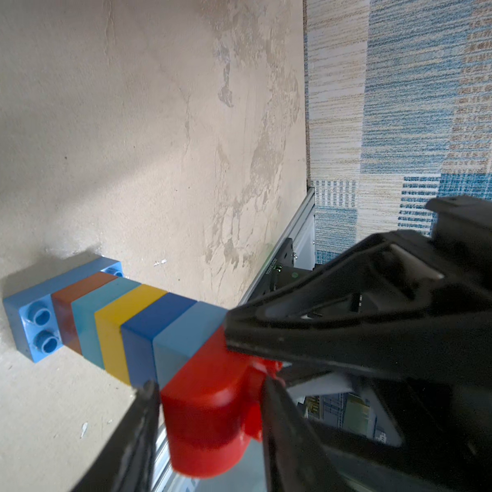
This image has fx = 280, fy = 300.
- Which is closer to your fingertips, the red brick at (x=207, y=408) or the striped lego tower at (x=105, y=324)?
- the red brick
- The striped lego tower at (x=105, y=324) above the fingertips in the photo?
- yes
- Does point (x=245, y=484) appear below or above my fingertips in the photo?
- below
